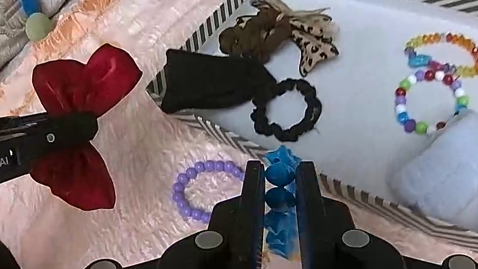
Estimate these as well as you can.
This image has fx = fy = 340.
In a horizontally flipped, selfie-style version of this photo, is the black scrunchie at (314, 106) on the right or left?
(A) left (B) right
A
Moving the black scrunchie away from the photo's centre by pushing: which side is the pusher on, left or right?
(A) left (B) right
A
